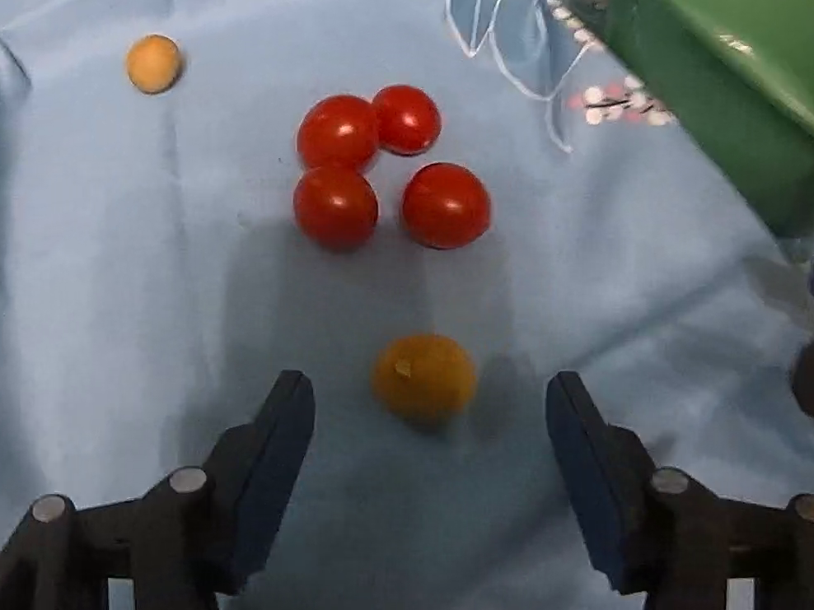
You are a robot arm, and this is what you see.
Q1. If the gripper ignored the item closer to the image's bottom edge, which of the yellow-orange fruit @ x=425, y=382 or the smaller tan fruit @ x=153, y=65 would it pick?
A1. The smaller tan fruit.

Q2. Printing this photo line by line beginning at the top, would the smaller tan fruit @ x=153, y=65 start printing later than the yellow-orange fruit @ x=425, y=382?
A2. No.

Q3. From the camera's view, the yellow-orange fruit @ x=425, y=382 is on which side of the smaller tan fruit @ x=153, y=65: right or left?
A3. Right.

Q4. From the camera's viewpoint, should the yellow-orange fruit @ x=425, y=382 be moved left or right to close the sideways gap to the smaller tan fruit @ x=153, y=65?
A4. Left.

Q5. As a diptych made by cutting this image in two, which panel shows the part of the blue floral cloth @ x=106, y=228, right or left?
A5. Left.

